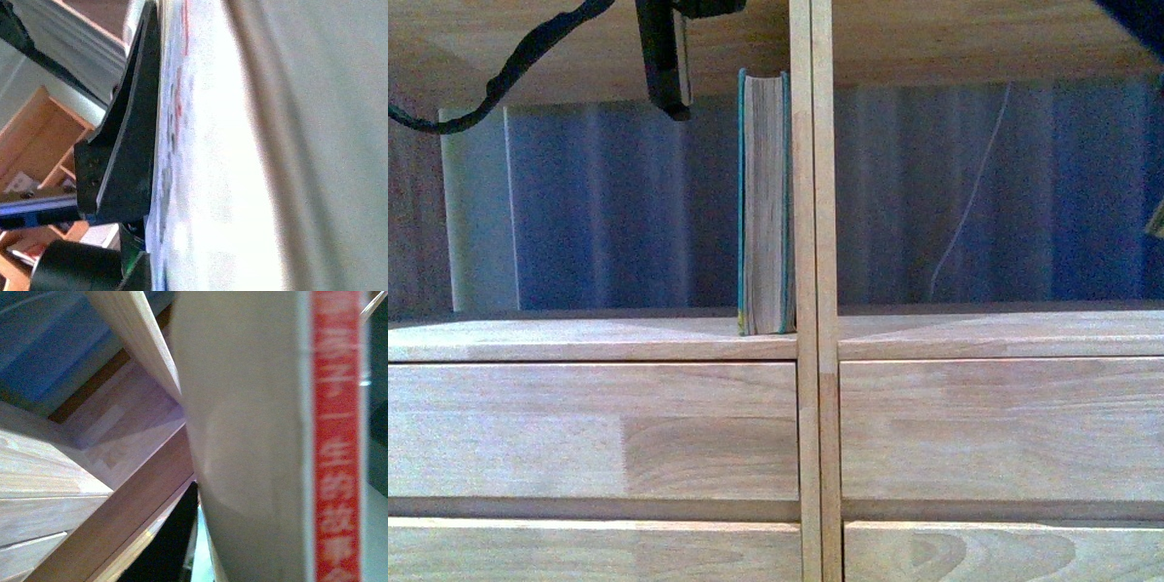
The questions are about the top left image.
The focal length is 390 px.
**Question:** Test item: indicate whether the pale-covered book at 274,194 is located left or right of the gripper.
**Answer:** right

